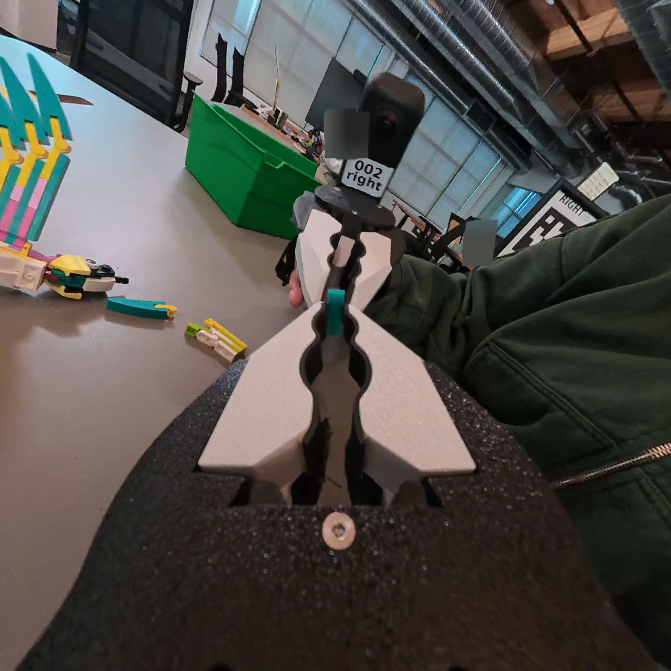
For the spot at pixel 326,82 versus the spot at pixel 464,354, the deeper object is the spot at pixel 326,82.
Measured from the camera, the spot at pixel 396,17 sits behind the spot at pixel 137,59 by 119.6 inches.
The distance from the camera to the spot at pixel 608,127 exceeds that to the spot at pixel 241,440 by 156.2 inches.
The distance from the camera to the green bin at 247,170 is 14.1 inches.
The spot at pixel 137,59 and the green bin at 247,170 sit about 78.2 inches from each other.
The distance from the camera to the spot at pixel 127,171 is 13.5 inches.
